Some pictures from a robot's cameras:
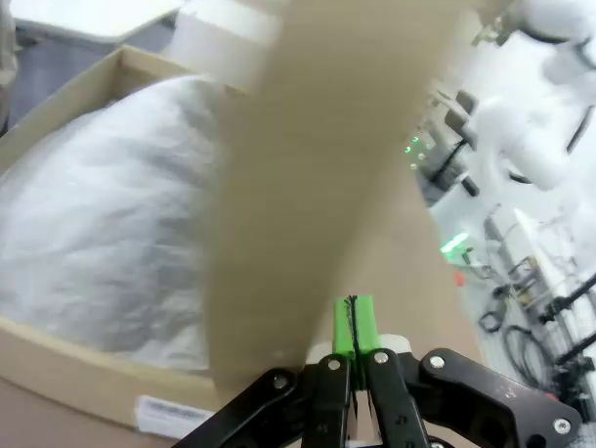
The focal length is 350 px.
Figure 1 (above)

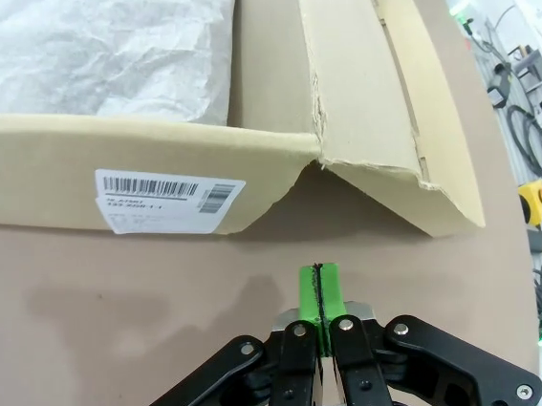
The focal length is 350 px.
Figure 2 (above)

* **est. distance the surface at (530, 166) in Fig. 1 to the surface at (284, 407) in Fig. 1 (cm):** 76
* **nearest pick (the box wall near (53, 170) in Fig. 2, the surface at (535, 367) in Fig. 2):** box wall near (53, 170) in Fig. 2
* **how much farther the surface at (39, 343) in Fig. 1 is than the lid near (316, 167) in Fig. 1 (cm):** 2
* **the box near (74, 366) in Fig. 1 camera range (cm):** 13
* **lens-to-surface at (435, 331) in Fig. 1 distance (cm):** 43
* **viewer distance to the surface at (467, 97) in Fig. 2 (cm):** 37
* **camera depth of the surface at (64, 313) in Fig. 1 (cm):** 17
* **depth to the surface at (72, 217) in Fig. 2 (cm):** 14
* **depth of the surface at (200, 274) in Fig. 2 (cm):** 19
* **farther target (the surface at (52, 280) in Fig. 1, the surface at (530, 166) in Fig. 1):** surface at (530, 166) in Fig. 1
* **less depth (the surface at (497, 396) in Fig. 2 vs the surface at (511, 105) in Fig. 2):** surface at (497, 396) in Fig. 2
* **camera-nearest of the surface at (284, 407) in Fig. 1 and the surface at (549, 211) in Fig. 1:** surface at (284, 407) in Fig. 1
